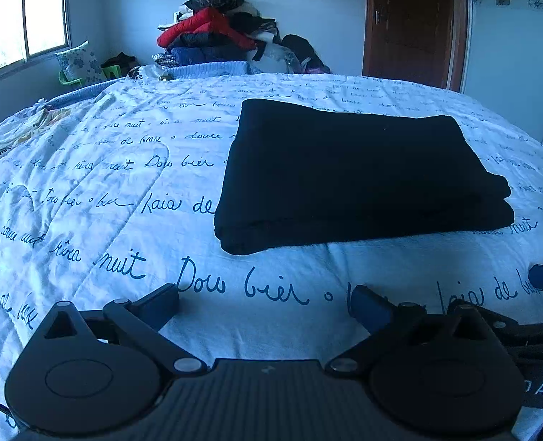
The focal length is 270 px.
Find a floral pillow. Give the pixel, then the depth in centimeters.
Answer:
(79, 63), 175.5 centimeters

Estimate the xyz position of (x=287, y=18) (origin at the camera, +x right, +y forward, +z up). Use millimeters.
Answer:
(162, 2036, 1948)

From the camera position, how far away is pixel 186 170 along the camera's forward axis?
0.254 metres

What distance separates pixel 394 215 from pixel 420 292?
0.184 ft

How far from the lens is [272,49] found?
186.0 cm

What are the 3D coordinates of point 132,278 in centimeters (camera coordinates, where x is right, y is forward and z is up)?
(-9.3, 16.0, -3.9)

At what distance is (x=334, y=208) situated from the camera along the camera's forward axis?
178 mm

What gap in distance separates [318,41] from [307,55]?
23.3 centimetres

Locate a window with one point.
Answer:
(24,25)

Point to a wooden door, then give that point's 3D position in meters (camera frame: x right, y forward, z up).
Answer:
(413, 32), at (1.323, 1.771, 1.760)

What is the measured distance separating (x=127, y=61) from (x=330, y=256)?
3.167 m

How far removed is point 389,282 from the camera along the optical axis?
152 millimetres

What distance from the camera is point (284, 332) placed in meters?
0.134

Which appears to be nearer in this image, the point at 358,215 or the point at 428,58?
the point at 358,215

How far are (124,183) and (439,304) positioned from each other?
0.964 feet

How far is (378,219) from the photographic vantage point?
171 millimetres

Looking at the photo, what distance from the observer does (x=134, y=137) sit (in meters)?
0.339

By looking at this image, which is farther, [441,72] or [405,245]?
[441,72]

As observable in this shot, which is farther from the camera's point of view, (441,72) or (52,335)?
(441,72)

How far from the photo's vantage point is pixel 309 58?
82.58 inches
